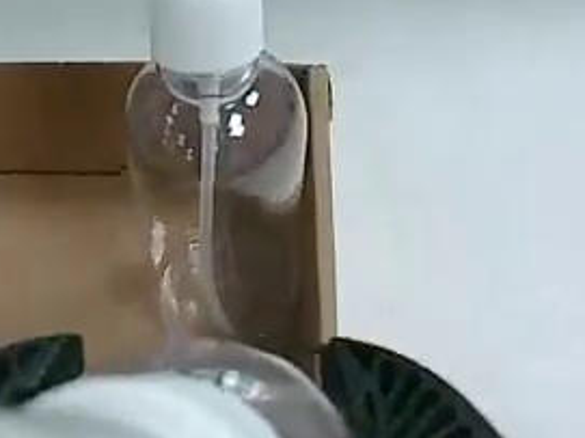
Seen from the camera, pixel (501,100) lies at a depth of 0.350 m.
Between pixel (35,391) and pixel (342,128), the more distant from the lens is pixel (342,128).
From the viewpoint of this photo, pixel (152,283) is 0.295 m away.
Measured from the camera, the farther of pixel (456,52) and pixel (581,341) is pixel (456,52).
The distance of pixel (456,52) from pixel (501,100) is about 0.026 m.
